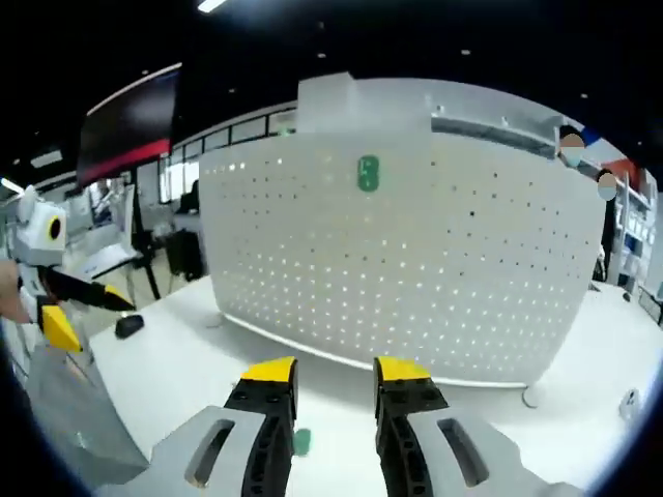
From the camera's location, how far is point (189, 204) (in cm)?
239.2

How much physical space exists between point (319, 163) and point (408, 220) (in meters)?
0.136

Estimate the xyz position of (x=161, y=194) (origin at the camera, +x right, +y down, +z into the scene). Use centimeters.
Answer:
(-426.8, -151.2, 395.2)

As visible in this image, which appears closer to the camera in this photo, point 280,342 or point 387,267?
point 387,267

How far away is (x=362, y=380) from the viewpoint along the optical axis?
32.5cm

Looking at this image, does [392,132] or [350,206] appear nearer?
[392,132]

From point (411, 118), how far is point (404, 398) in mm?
2896

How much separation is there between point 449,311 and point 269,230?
29.1 cm

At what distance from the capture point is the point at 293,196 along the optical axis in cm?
29.9

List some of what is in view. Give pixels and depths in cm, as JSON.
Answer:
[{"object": "white pegboard", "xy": [415, 259], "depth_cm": 26.3}]

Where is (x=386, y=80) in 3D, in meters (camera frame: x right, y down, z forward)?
(0.665, -2.284, 2.116)

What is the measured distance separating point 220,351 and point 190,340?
0.294ft

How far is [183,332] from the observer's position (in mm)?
392

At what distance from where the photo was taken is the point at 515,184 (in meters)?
0.185

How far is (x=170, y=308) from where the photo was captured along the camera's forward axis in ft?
1.547

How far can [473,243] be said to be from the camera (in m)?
0.228

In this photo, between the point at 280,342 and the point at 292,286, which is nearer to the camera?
the point at 292,286

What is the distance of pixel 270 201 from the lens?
1.037 ft
